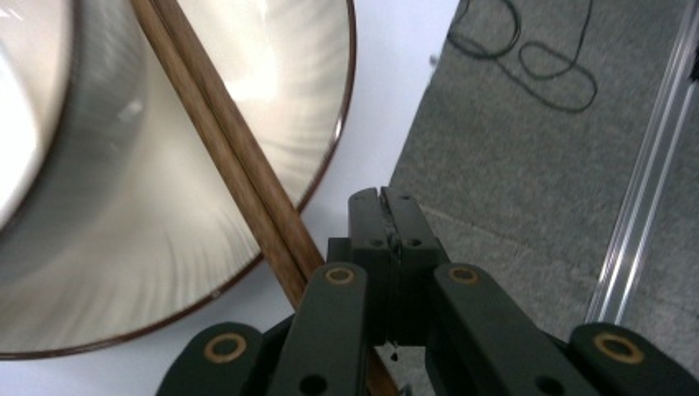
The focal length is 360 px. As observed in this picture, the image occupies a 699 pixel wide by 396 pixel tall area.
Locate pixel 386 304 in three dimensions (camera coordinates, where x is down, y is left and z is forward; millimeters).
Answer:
(24, -8, 80)

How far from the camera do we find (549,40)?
859mm

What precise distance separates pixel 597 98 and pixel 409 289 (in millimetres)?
1016

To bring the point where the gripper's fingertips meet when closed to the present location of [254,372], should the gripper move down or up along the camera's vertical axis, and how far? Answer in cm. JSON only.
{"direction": "down", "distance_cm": 1.9}

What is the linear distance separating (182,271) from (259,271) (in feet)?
0.09

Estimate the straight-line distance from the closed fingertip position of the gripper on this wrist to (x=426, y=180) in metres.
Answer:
0.72

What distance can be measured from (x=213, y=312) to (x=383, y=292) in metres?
0.08

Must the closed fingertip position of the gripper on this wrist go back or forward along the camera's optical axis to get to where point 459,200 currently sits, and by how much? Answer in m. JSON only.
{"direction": "forward", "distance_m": 0.705}

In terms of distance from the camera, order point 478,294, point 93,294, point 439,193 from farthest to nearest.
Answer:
point 439,193
point 93,294
point 478,294

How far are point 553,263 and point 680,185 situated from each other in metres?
0.38

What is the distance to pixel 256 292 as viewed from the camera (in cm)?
13.3

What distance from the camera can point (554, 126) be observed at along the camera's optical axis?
0.85m

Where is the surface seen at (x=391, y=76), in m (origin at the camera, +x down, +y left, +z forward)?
(-0.049, -0.017, 0.145)

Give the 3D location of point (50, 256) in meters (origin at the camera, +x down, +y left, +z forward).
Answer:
(0.019, 0.098, 0.117)

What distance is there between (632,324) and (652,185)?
336 millimetres

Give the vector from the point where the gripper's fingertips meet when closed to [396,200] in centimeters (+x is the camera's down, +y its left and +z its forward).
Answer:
(-0.6, -0.4, -1.2)

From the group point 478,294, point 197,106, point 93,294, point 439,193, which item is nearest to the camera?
point 478,294

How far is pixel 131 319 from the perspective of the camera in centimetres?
10.4

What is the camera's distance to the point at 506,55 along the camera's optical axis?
2.776 feet

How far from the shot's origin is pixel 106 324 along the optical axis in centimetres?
10.4

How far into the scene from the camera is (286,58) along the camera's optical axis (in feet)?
0.42

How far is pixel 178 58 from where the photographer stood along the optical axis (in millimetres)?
92

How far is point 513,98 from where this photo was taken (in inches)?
33.17

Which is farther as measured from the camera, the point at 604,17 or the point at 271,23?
the point at 604,17

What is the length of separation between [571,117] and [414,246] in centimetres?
95.5

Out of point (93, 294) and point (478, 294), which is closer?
point (478, 294)
